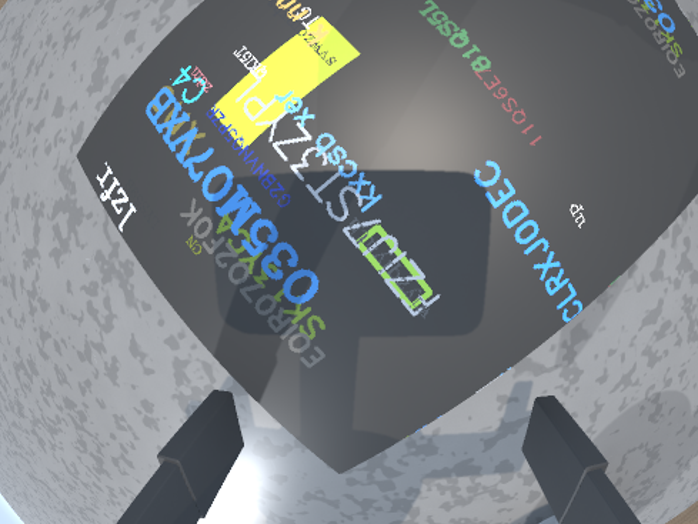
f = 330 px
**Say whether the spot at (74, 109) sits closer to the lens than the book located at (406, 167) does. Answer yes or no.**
no

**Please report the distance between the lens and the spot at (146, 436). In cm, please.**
~14.0cm

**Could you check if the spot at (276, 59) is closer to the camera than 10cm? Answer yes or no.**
yes

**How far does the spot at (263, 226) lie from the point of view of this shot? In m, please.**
~0.084m

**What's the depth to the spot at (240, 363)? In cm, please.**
~9.2cm

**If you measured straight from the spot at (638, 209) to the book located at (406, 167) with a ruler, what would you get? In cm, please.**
~7.3cm

